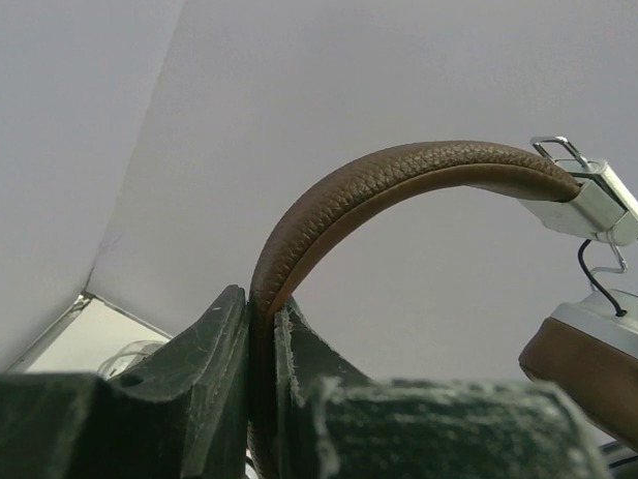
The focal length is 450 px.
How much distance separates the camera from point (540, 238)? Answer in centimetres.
73.0 centimetres
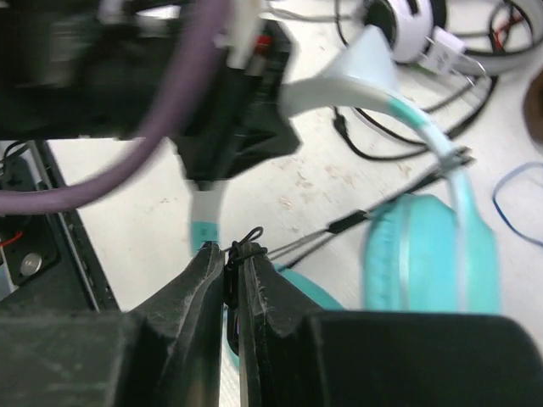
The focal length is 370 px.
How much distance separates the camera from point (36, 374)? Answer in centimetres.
2.8 centimetres
